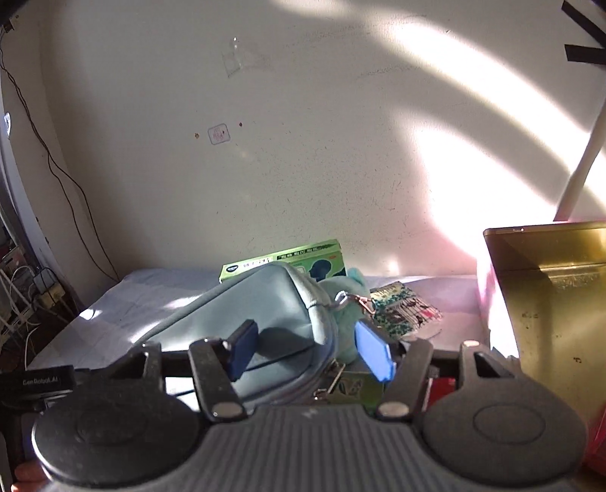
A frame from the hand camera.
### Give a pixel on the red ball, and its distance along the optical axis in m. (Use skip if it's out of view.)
skip

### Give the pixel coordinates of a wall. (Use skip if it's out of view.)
column 303, row 151

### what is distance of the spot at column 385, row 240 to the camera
about 0.32 m

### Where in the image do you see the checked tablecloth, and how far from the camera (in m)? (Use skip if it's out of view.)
skip

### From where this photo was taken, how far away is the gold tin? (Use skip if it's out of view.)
about 0.22 m

